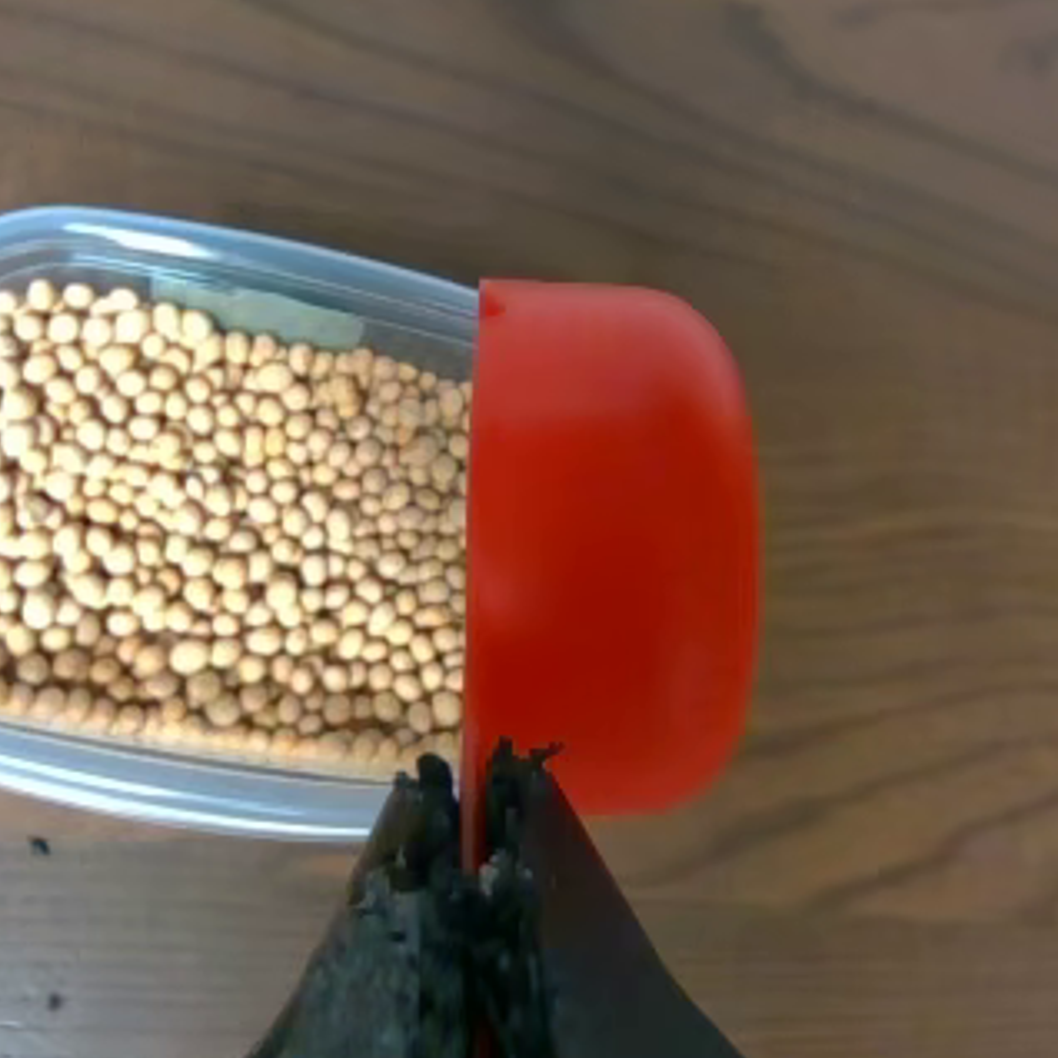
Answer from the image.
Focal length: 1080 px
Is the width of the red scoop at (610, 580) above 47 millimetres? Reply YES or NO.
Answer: NO.
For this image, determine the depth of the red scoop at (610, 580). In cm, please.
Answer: I'd estimate 10.2 centimetres.
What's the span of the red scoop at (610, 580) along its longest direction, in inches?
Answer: Approximately 2.2 inches.
